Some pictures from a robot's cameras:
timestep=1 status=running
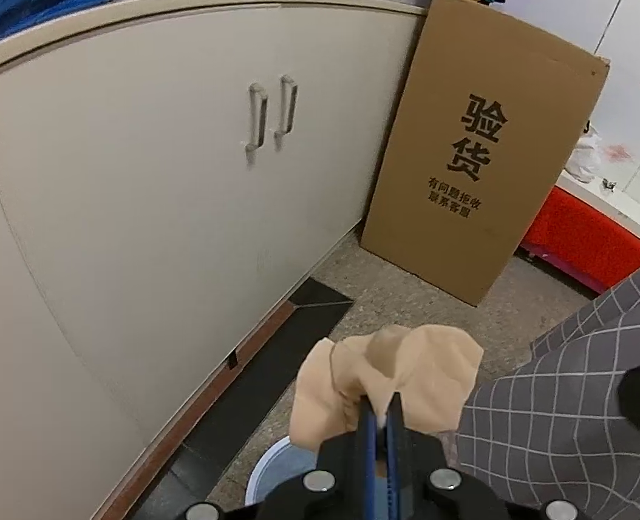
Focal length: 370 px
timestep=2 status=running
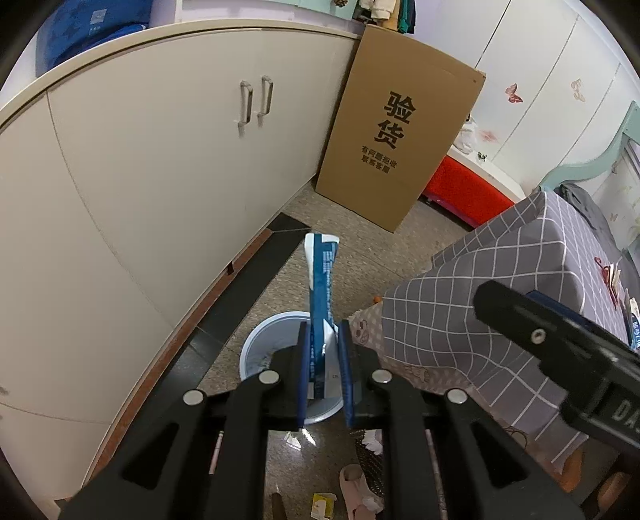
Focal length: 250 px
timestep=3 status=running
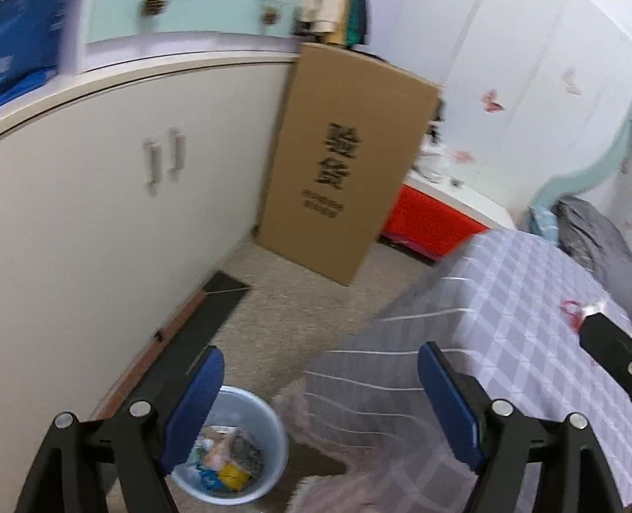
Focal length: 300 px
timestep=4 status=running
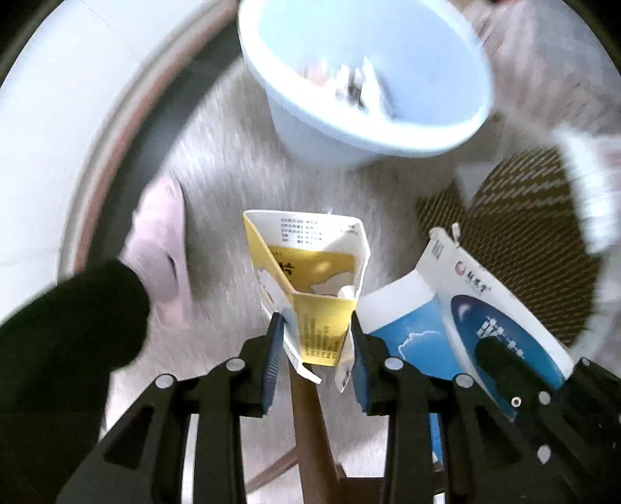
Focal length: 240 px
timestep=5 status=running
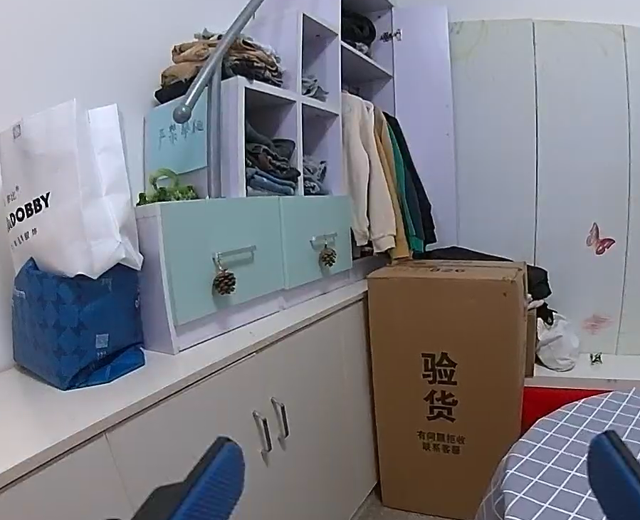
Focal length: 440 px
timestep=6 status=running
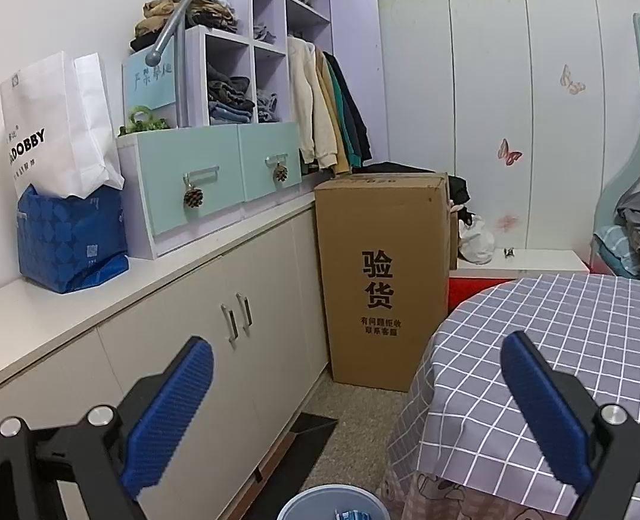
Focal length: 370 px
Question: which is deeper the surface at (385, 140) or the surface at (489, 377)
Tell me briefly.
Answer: Looks like the surface at (385, 140).

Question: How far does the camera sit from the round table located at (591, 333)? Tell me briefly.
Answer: Looks like 45.3 cm.

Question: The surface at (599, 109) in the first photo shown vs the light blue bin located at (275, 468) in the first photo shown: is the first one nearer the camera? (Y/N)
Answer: N

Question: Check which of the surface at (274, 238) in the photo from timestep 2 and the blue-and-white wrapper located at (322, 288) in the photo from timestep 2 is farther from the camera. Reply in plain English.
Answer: The surface at (274, 238) in the photo from timestep 2, I'd say.

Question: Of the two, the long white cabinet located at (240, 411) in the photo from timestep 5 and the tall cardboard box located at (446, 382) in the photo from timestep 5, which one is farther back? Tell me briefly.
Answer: The tall cardboard box, by depth.

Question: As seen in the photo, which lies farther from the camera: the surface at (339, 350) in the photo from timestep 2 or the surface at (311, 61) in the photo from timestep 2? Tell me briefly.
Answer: the surface at (311, 61) in the photo from timestep 2

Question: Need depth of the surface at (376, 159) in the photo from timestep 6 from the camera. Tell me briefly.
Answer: About 177.7 cm.

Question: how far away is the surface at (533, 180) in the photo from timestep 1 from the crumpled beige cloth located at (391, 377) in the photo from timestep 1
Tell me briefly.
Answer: ~89.6 cm

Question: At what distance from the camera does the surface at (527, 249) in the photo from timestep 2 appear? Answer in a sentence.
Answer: I'd say 20.3 cm.

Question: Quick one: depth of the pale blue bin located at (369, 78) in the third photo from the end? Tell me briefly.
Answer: Approximately 30.2 cm.

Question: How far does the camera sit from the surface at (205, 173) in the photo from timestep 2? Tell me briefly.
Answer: Close to 43.3 cm.

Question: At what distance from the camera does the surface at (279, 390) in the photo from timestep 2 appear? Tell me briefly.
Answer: 7.4 cm from the camera.

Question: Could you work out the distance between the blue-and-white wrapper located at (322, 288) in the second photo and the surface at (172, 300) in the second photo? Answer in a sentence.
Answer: I'd say 57.6 cm.

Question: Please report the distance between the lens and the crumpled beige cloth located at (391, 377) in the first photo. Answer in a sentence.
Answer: Its depth is about 11.7 cm.

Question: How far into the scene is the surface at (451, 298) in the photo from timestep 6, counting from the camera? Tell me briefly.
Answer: 158.5 cm from the camera.

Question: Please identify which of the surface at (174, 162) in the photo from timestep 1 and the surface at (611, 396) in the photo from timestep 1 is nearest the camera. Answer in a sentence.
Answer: The surface at (611, 396) in the photo from timestep 1 is nearer the lens.

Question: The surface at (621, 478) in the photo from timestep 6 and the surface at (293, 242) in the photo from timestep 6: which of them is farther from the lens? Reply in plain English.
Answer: The surface at (293, 242) in the photo from timestep 6, I'd say.

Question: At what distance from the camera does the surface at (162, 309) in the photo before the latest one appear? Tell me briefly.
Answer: Depth: 83.3 cm.

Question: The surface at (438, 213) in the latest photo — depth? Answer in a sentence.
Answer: The camera is 112.7 cm from the surface at (438, 213) in the latest photo.

